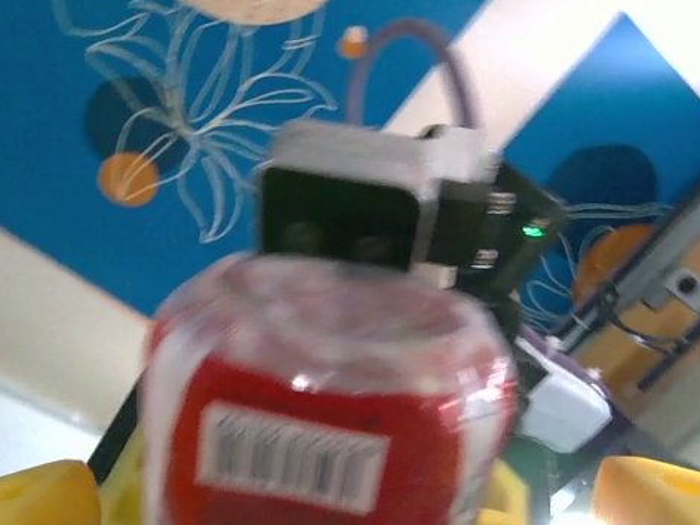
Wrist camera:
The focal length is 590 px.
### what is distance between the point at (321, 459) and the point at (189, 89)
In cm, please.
58.7 centimeters

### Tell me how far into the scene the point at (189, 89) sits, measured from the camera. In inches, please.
23.9 inches

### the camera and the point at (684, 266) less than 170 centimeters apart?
yes

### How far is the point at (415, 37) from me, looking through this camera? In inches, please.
24.5 inches

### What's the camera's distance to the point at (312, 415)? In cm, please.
8.3 centimeters

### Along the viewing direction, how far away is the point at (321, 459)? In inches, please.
3.3 inches

